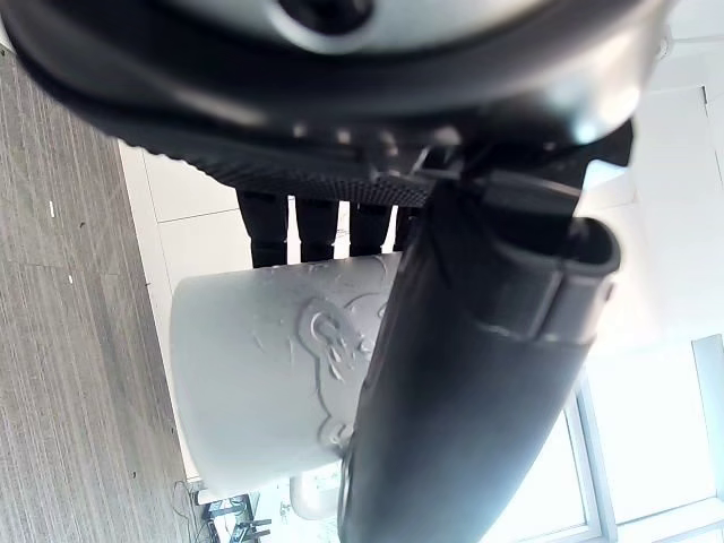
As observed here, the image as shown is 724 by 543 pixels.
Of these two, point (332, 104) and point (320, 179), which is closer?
point (332, 104)

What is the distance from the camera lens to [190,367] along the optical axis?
9.1 centimetres

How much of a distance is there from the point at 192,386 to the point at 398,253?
7.2 centimetres

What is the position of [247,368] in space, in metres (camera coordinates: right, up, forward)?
(-0.036, -0.023, 0.093)

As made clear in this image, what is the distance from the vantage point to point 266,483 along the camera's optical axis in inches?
3.61

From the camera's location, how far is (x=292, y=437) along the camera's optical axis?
0.296ft

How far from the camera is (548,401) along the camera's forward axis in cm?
5.9

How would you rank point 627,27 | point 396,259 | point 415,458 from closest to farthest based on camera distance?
point 627,27
point 415,458
point 396,259

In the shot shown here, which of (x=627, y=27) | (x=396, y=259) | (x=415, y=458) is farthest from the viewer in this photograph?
(x=396, y=259)

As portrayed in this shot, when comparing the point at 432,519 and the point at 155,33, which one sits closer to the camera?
the point at 155,33

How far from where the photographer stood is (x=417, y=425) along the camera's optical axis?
6.3cm

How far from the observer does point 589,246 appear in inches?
2.16

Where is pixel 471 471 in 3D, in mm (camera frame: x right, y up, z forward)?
(17, -34, 63)

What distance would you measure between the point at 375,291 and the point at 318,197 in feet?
0.11

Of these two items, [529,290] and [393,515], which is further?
[393,515]

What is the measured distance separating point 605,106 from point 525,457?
0.06 metres

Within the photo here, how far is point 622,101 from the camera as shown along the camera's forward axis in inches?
2.06

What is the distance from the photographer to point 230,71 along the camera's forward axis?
0.147ft

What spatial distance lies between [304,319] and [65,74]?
68mm

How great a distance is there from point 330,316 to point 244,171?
0.150 feet

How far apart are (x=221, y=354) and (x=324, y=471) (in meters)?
0.04

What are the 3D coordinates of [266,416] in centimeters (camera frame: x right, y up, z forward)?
(-3.0, -3.5, 9.0)

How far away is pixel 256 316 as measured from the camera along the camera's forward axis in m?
0.10
